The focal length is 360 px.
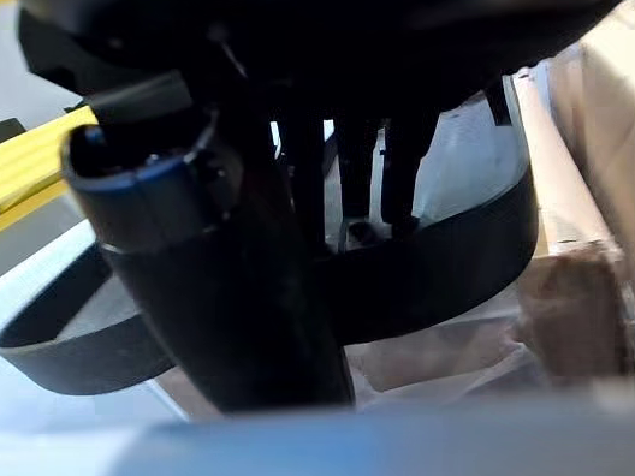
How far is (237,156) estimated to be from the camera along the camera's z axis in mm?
59

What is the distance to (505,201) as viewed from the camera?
8.9 centimetres

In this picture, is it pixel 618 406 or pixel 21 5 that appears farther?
pixel 618 406

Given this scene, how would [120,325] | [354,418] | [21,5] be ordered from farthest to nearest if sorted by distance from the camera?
[120,325] > [354,418] > [21,5]

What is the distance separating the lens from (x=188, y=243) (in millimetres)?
60

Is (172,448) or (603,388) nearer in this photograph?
(172,448)

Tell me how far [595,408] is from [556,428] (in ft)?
0.046

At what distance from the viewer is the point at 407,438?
73 millimetres

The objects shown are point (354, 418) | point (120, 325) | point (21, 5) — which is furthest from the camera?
point (120, 325)

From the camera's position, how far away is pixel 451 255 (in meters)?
0.088

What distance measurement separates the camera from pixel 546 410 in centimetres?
8.9

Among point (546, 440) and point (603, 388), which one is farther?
point (603, 388)

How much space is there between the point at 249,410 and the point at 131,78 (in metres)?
0.068

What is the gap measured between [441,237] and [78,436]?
11.0cm

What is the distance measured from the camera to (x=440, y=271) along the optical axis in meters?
0.089

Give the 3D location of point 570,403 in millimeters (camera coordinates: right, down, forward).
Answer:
(66, 43, 91)

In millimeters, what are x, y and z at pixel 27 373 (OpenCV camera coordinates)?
(-104, 49, 130)

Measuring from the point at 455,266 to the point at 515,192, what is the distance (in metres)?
0.024

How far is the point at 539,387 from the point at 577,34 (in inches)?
5.96

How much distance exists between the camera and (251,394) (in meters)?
0.077

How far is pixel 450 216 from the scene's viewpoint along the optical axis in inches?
3.42

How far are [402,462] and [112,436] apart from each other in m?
0.072

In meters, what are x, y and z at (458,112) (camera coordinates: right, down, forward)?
(0.057, -0.051, 0.148)
